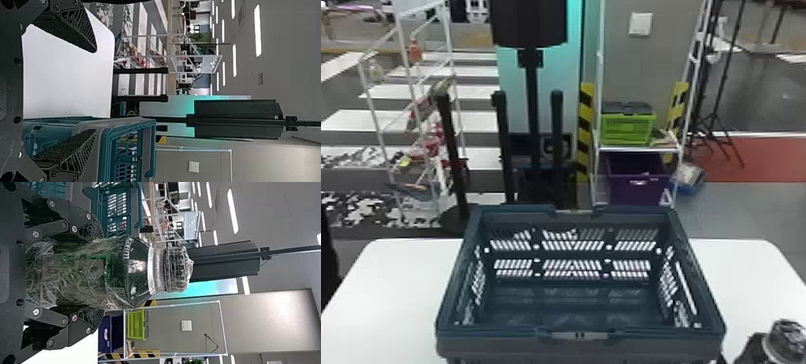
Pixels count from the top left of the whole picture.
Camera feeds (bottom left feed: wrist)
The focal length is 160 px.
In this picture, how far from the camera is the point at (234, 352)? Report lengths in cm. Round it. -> 193 centimeters.
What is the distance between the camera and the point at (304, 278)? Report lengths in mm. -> 2136 millimeters.
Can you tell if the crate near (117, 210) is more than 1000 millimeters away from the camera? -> No.
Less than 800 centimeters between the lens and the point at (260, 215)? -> Yes.
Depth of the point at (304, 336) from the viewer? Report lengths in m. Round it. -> 1.87 meters.
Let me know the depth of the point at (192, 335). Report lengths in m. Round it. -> 2.04 meters.
